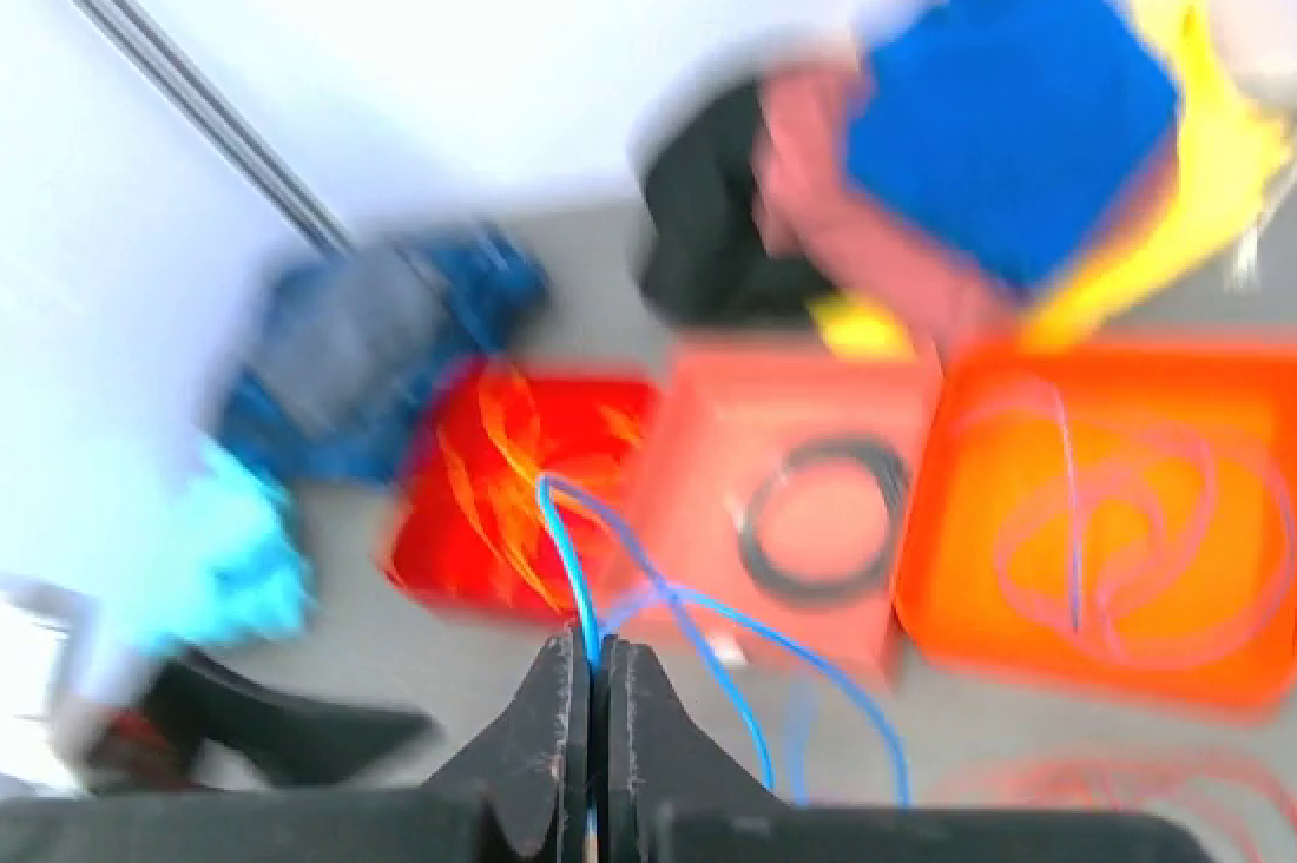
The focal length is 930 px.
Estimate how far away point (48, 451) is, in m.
0.782
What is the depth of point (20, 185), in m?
0.747
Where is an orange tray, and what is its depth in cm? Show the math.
Pixel: (1241, 392)
Edges: (1095, 684), (1130, 337)
Size in pixels = √((1130 - 1095)² + (684 - 337)²) = 349 px
Real size ≈ 19.0 cm
Depth = focal length × real size / size in pixels = 930 × 19.0 / 349 = 50.6 cm
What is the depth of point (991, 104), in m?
0.510
